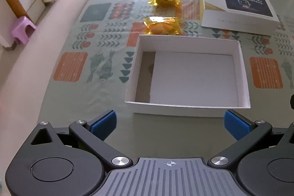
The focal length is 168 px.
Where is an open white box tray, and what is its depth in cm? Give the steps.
Pixel: (137, 63)
Endpoints: (187, 116), (191, 36)
Span in pixels = √((191 - 187)² + (116 - 36)²) = 80 px
Physical span ≈ 18.7 cm
Depth = focal length × physical span / span in pixels = 168 × 18.7 / 80 = 39.3 cm
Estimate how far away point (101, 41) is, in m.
0.48
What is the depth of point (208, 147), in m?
0.33
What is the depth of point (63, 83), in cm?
40.7
